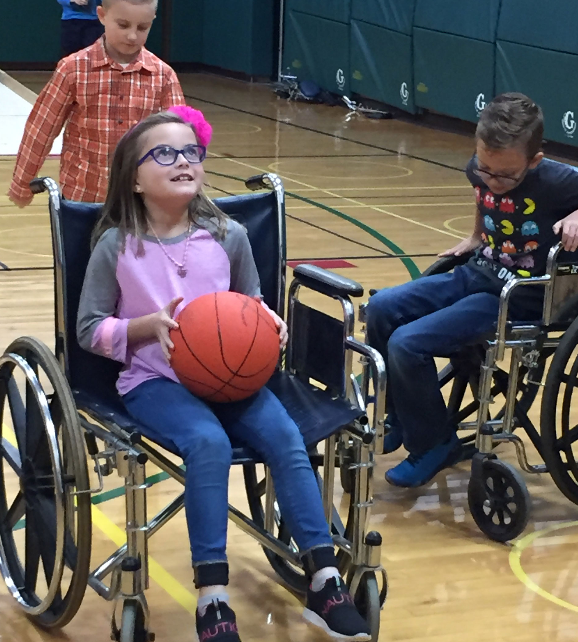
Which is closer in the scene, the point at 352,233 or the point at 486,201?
the point at 486,201

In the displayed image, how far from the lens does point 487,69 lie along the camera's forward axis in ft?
28.8

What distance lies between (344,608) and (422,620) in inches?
14.3

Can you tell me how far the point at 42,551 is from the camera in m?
2.28

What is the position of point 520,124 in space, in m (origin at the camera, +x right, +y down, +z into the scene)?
(0.51, -0.43, 2.76)

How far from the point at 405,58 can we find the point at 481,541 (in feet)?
24.2

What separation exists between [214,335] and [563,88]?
20.6 feet

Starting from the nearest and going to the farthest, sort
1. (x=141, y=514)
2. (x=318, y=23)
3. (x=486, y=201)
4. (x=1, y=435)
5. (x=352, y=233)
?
(x=141, y=514) < (x=1, y=435) < (x=486, y=201) < (x=352, y=233) < (x=318, y=23)

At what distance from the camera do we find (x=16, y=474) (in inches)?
97.2

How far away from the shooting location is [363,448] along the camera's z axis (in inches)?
88.7

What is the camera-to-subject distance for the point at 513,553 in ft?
8.93

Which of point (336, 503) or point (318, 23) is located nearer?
point (336, 503)

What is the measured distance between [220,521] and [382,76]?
8.30 metres

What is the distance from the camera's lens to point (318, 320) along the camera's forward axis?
2.49 meters

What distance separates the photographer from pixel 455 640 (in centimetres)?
233

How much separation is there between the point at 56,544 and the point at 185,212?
0.70 meters

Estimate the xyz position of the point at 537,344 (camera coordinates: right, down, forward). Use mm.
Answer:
(558, 52, 2814)

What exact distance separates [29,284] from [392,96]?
577 centimetres

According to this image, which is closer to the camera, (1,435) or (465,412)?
(1,435)

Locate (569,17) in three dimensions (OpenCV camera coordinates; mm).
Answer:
(1784, -1928, 7968)

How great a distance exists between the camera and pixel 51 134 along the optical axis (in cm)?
337

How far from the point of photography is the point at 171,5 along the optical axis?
496 inches

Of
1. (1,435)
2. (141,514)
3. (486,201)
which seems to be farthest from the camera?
(486,201)
